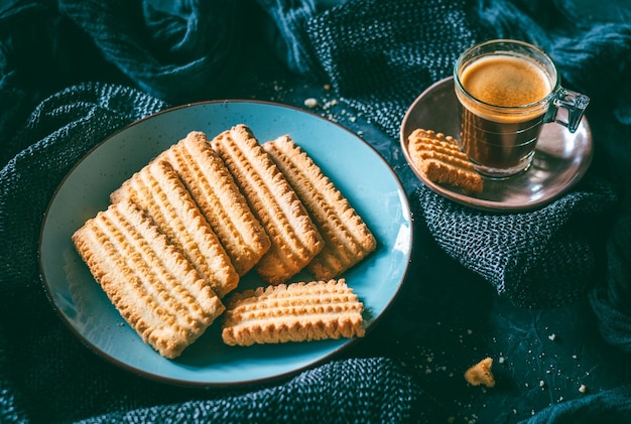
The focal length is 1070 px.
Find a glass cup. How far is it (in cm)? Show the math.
Pixel: (509, 104)
Edges: (496, 177), (520, 41)
Apparent size = √((520 - 496)² + (177 - 41)²) = 138 px
True size ≈ 8.1 cm
Depth = focal length · true size / apparent size = 1070 · 8.1 / 138 = 62.8 cm
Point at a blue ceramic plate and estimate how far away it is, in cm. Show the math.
Pixel: (210, 348)
Edges: (43, 276), (406, 203)
Apparent size = √((406 - 43)² + (276 - 203)²) = 370 px
True size ≈ 21.0 cm
Depth = focal length · true size / apparent size = 1070 · 21.0 / 370 = 60.7 cm
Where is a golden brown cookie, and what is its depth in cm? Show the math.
Pixel: (270, 205)
Edges: (234, 127), (300, 268)
Apparent size = √((300 - 234)² + (268 - 127)²) = 156 px
True size ≈ 8.8 cm
Depth = focal length · true size / apparent size = 1070 · 8.8 / 156 = 60.4 cm
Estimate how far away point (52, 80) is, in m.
0.696
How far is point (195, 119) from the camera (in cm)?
65.8
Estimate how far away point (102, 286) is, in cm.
58.1
